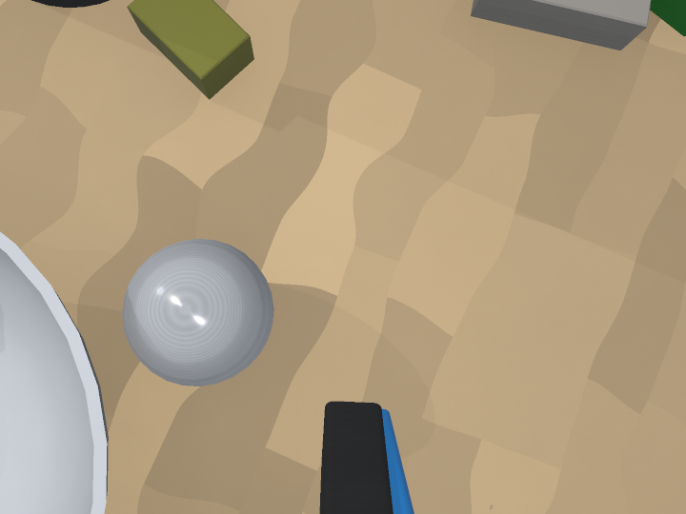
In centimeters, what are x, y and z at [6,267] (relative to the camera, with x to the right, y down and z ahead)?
(-9.1, 0.3, 15.5)

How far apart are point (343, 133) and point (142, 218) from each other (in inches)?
2.93

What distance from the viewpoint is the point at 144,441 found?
0.183 meters

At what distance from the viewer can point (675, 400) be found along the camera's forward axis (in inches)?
7.73

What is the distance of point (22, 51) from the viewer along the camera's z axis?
0.197m

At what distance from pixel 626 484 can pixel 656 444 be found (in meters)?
0.017

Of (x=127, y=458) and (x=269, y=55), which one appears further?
(x=269, y=55)

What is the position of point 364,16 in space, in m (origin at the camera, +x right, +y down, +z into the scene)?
(0.008, -0.087, 0.207)

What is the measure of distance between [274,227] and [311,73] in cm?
5.7

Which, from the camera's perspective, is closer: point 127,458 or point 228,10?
point 127,458

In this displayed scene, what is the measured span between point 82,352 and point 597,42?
0.198 meters

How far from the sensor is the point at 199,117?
19.8 centimetres

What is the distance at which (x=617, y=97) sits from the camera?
209 mm

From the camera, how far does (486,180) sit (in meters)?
0.202

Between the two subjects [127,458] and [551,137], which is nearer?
[127,458]

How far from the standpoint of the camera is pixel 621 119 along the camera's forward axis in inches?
8.21

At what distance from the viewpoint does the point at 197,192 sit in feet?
0.639
